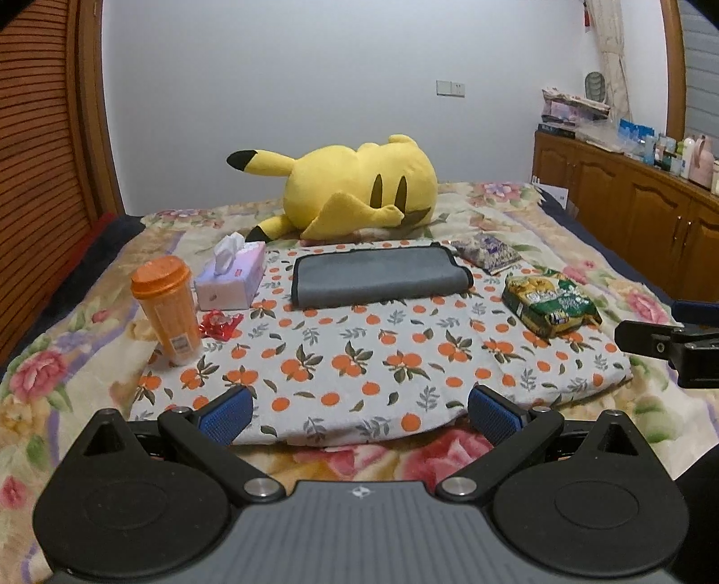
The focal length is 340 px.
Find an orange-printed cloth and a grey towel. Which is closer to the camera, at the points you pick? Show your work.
Orange-printed cloth: pixel (359, 359), depth ≈ 42.8 cm
Grey towel: pixel (377, 279), depth ≈ 56.0 cm
Depths: 42.8 < 56.0
Closer to the camera: orange-printed cloth
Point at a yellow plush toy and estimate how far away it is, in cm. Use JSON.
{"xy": [354, 193], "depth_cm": 75.5}
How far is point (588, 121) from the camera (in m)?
1.34
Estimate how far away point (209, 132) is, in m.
1.51
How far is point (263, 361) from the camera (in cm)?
42.4
